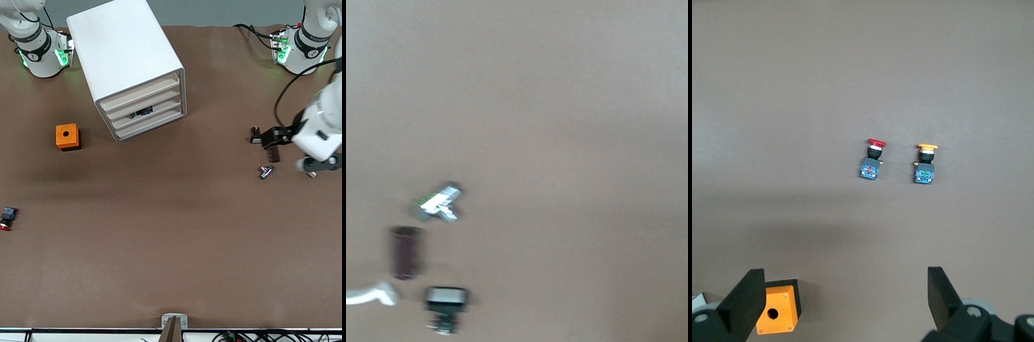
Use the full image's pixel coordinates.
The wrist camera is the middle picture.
Input: Can I get the width of the brown cylinder at (407, 253)?
Output: I'd estimate 1.4 inches.
Input: What is the true length of the brown cylinder at (407, 253), not its size in pixels?
Output: Around 2.6 inches, longest side.
Input: Please report the distance between the lens and the silver fitting at (441, 202).
Output: Looks like 20.0 inches.
